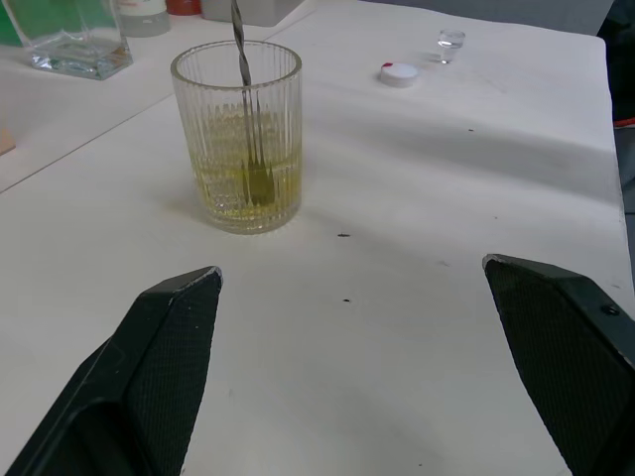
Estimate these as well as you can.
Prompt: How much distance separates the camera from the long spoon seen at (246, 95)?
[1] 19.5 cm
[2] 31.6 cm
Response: [1]

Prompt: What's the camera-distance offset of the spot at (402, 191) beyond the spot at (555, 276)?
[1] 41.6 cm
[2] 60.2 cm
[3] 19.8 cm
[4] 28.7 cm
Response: [3]

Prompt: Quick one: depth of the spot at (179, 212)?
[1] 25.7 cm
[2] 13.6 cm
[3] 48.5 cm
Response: [1]

